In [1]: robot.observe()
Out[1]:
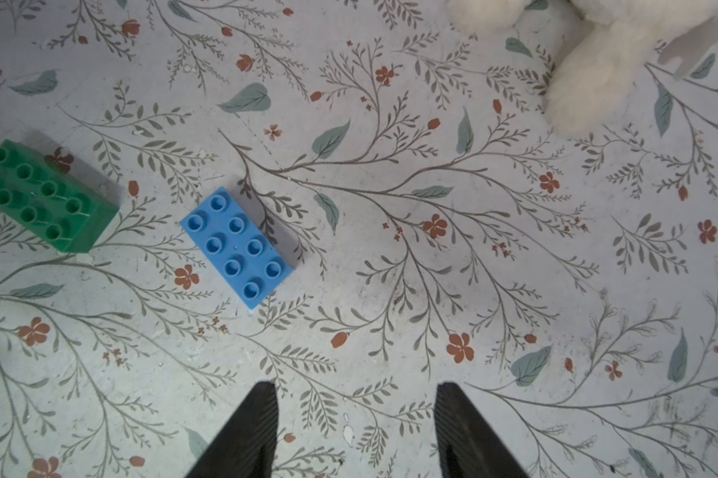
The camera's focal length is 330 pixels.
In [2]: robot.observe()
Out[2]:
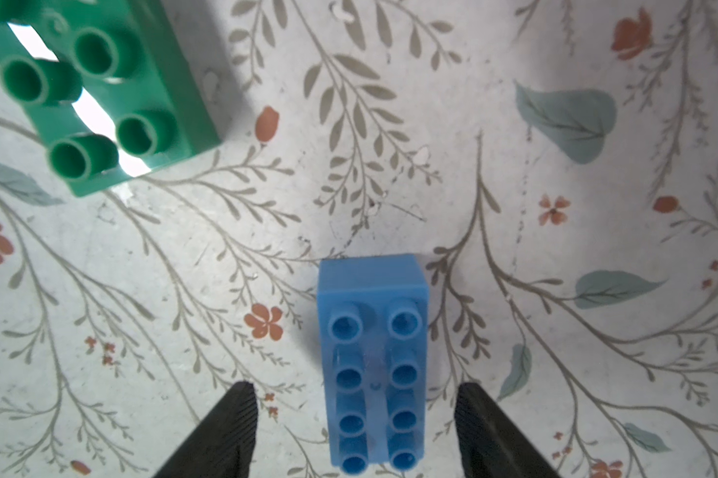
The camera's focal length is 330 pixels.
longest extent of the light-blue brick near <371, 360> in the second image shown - 6.3 cm
